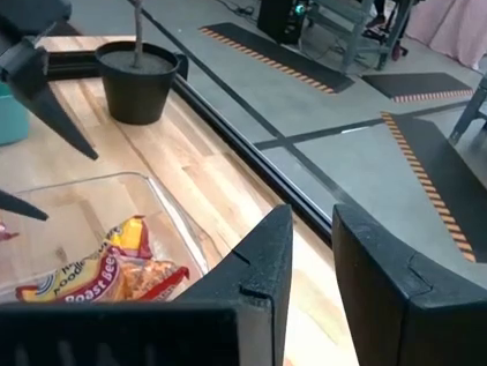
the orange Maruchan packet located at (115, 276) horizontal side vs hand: left
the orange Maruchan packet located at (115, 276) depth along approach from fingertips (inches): 6.1
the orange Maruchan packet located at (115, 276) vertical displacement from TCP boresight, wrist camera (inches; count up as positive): -5.4
